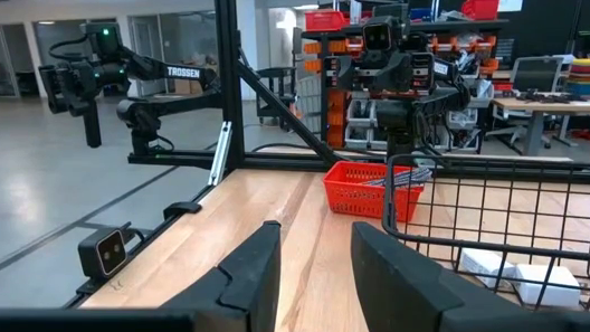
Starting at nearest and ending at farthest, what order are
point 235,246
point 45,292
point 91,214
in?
point 235,246 < point 45,292 < point 91,214

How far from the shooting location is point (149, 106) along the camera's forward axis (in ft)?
2.655

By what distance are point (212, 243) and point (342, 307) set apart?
208 millimetres

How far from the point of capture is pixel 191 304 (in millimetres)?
58

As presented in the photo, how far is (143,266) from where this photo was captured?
44.1 centimetres

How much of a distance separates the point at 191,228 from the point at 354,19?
2307 mm

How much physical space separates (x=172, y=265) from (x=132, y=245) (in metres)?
0.108

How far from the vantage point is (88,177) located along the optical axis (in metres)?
3.259

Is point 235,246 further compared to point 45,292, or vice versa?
point 45,292

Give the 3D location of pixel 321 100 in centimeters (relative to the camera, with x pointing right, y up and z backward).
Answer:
(18.7, 47.8, -266.4)

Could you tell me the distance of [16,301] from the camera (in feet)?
5.344

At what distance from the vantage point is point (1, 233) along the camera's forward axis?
2255 millimetres

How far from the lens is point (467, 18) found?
2.218 m

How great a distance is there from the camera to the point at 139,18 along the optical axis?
15.681ft

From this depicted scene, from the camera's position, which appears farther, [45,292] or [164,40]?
[164,40]

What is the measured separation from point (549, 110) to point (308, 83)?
61.91 inches

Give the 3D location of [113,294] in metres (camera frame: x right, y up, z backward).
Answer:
(-0.202, -0.143, -0.389)
